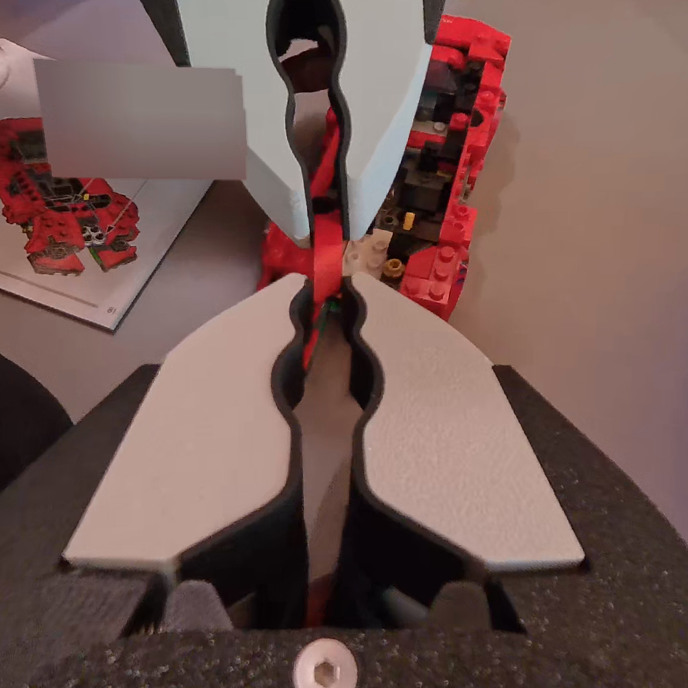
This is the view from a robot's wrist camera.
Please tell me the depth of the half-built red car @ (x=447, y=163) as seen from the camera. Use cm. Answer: 21.0
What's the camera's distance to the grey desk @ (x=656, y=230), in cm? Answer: 21.2
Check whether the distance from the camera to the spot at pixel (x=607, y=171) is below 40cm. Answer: yep
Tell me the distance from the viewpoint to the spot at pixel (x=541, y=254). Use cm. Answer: 20.7
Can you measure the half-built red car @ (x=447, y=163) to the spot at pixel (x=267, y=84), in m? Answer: 0.100
